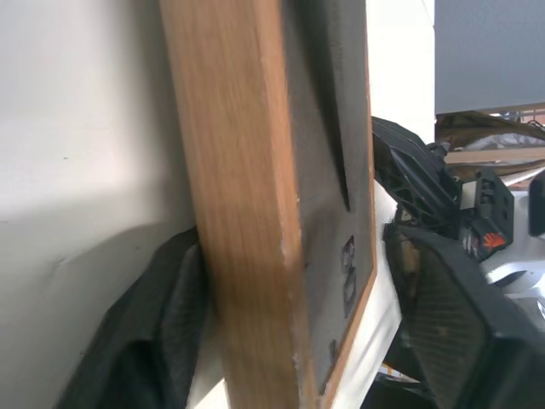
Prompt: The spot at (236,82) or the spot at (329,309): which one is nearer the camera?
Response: spot at (236,82)

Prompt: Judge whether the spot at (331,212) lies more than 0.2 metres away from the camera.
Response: no

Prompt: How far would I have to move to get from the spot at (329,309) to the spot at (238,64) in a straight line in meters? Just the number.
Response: 0.071

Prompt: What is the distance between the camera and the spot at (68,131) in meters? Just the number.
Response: 0.069

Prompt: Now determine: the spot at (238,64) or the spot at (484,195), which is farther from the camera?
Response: spot at (484,195)

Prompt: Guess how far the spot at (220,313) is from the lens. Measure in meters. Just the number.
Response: 0.082

